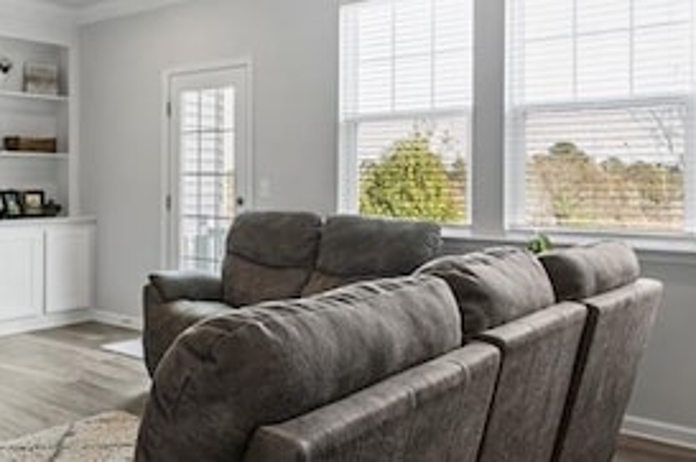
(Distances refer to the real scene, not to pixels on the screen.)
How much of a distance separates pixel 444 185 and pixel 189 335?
3630 millimetres

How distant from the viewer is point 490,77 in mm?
4389

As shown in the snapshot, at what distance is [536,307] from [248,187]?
11.9 ft

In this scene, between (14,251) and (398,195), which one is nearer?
(398,195)

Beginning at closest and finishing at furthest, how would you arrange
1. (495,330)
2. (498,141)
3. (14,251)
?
(495,330)
(498,141)
(14,251)

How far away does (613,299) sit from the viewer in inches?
91.1

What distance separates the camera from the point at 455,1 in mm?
4550

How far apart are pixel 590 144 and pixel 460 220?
0.83 meters

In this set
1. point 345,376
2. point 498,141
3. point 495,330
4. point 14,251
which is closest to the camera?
point 345,376

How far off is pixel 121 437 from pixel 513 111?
8.81 feet

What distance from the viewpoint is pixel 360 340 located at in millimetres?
1274

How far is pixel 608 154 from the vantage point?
4.13 m

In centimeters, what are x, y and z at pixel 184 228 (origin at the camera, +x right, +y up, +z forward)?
(-129, 3, 582)

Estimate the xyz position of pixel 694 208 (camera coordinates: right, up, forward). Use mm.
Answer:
(1600, 128, 3939)

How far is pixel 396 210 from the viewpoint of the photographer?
15.8 ft

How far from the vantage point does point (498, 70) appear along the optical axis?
4361 millimetres

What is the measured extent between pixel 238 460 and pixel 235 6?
4795 mm

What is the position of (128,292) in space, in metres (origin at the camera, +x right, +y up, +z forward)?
(-1.84, -0.50, 6.13)

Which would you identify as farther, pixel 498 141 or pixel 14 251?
pixel 14 251

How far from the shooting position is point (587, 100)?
13.6ft

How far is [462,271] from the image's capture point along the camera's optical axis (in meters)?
1.82

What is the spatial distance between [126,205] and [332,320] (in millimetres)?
5199
